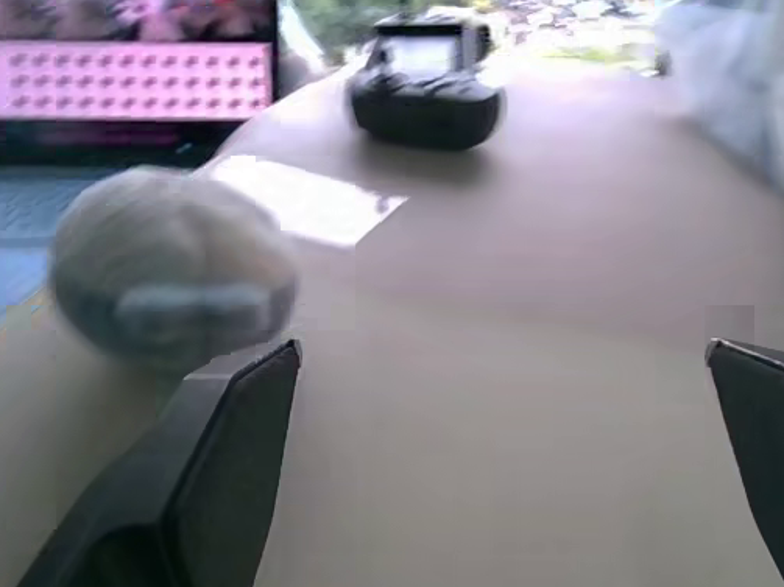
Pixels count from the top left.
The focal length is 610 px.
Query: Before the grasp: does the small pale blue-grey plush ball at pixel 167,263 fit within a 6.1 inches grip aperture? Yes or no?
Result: Yes
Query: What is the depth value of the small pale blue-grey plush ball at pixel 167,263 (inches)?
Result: It's roughly 7.8 inches from the lens.
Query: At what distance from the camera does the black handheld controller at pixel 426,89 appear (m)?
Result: Around 0.356 metres.
